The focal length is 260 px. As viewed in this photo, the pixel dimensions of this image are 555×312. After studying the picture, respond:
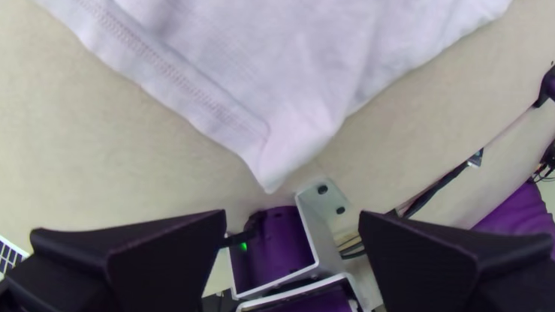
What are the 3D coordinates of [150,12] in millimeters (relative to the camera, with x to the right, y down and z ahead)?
(-51, -56, 81)

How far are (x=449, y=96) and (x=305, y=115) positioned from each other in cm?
10.9

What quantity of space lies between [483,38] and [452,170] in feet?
0.473

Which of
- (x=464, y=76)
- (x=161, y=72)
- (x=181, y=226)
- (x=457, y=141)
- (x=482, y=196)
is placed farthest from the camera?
(x=482, y=196)

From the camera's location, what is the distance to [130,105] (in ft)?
0.355

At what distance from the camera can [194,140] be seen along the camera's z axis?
132 mm

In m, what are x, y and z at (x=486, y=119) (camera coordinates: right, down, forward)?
(0.188, -0.032, 0.177)

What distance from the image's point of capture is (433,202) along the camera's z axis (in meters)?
0.265

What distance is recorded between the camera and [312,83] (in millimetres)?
117

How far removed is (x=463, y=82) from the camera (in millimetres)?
141

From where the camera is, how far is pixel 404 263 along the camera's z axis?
0.072 meters

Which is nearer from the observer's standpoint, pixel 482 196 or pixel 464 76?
pixel 464 76

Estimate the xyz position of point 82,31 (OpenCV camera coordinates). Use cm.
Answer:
(-8.3, -5.2, 7.7)

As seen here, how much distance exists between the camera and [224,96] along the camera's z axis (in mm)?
117

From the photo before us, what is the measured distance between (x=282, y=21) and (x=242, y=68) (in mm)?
27

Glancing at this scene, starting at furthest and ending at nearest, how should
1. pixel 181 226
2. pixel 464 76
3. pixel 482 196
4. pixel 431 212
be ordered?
pixel 482 196, pixel 431 212, pixel 464 76, pixel 181 226

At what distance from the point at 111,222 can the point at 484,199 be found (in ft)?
1.674

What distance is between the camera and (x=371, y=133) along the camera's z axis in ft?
0.512

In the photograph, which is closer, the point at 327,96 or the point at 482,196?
the point at 327,96

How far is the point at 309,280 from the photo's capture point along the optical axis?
0.157 meters

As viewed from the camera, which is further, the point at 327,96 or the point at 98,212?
the point at 98,212

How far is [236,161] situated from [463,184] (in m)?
0.276

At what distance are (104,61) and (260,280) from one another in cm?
15.9
